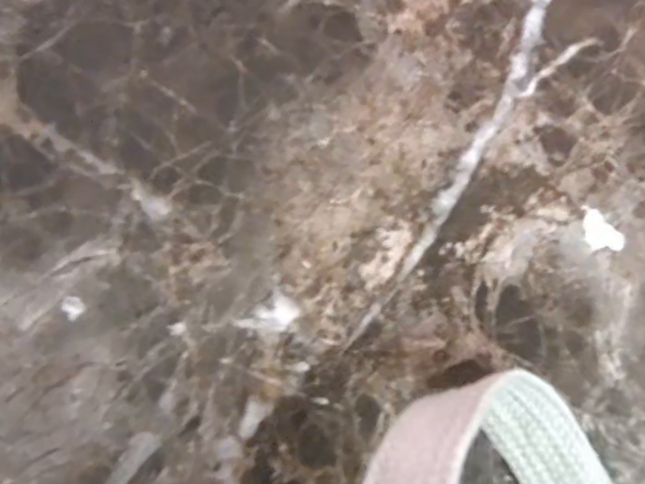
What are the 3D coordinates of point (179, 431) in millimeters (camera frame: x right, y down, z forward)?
(-27, 35, 125)

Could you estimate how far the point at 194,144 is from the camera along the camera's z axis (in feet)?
0.454

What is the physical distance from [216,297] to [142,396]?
0.073 feet

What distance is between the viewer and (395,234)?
0.137m

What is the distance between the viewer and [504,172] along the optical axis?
0.143 meters

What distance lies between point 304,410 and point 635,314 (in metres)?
0.078

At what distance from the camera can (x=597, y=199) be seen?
0.143 meters

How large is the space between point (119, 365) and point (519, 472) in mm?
83

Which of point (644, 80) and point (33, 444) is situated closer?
point (33, 444)

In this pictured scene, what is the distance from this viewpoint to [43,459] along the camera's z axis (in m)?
0.123

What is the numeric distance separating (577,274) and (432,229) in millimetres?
35

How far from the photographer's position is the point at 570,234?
14.1cm

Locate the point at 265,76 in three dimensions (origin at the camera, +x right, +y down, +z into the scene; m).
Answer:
(-0.011, -0.033, 0.143)

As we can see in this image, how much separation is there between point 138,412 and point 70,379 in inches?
0.54

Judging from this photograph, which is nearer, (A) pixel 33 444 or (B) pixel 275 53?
(A) pixel 33 444

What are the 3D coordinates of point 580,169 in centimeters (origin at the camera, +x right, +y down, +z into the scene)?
(6.2, -1.6, 14.5)

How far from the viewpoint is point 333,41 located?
0.480 feet

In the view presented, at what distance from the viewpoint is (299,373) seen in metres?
0.129

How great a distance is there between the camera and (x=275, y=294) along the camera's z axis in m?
0.133

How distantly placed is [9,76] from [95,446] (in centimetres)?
7.1
